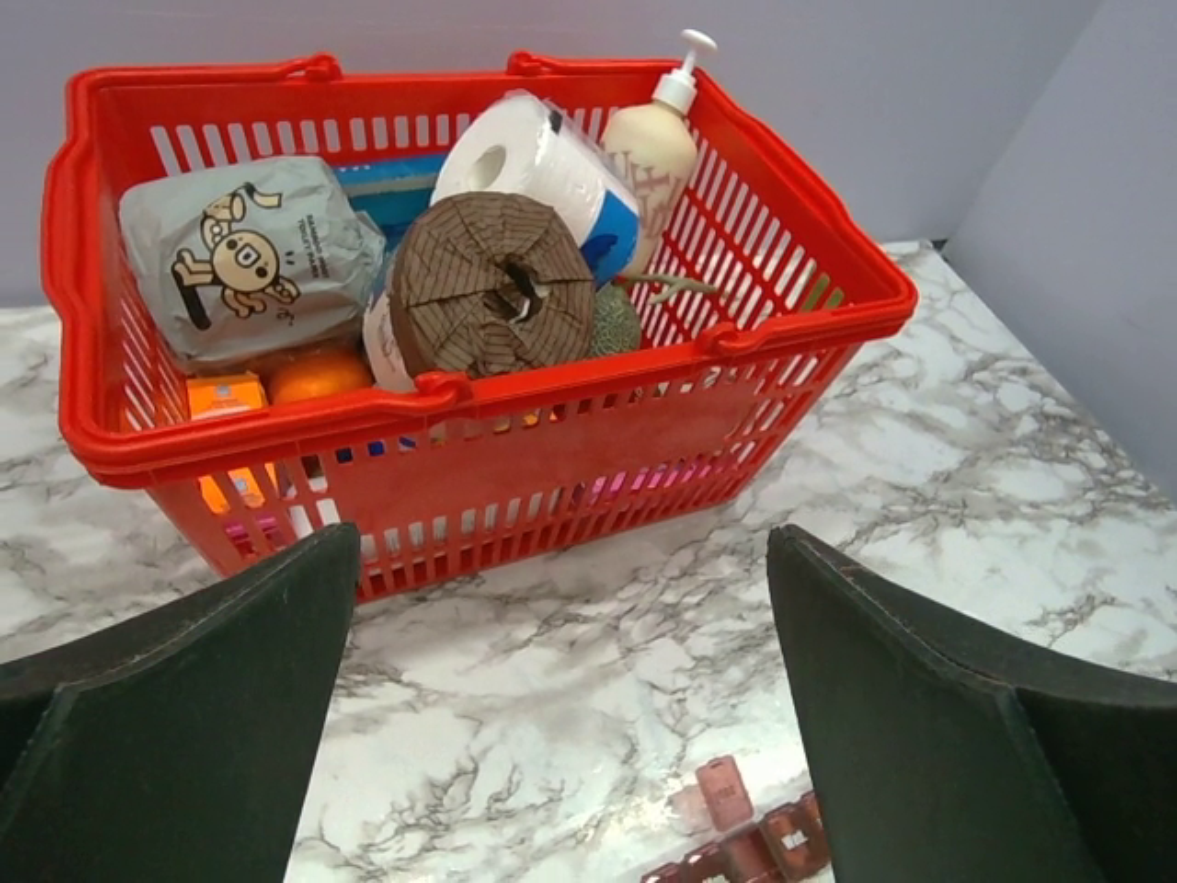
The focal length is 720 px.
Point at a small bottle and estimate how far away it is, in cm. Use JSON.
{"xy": [648, 142], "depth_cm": 54.8}
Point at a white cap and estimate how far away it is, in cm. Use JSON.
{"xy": [675, 87], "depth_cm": 55.5}
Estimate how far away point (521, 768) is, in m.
0.456
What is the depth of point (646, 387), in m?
0.402
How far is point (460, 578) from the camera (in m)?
0.532
